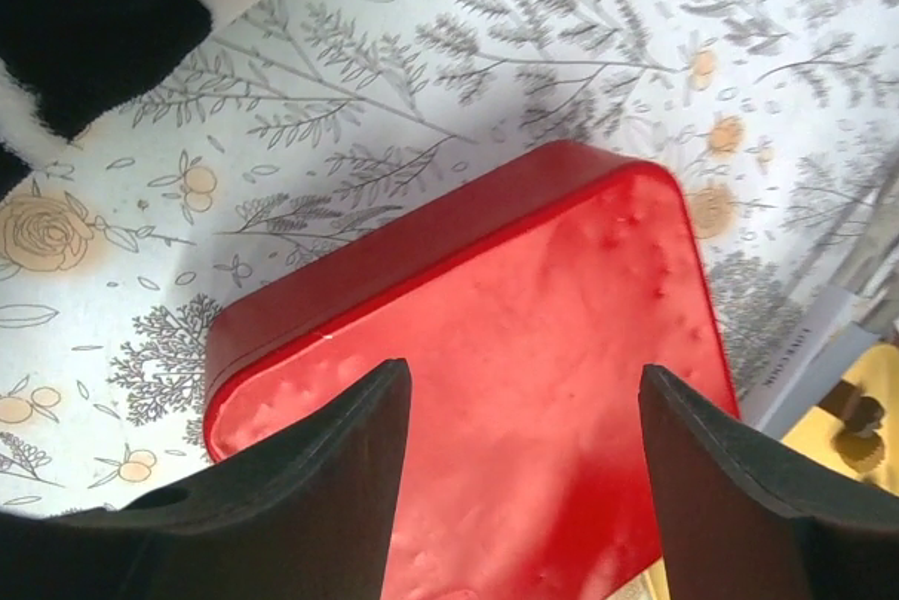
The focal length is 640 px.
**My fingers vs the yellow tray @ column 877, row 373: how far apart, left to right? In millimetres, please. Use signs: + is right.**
232

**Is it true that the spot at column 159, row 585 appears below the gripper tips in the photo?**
yes

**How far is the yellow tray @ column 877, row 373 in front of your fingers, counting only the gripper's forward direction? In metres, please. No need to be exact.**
0.15

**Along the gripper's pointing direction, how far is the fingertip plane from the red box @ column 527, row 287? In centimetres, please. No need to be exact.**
6

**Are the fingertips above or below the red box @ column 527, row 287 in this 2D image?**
below

